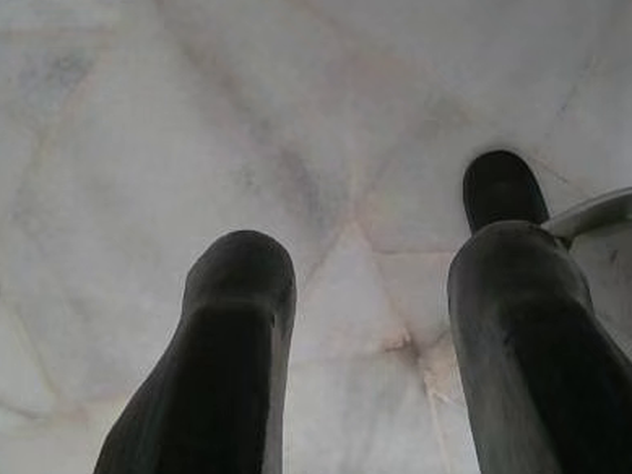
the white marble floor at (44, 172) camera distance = 65.8 cm
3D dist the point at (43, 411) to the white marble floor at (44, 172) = 25.2 cm
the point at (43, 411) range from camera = 70.0 cm
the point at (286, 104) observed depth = 60.7 cm
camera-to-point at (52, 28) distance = 63.5 cm
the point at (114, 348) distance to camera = 67.4 cm
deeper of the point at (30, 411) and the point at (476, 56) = the point at (30, 411)
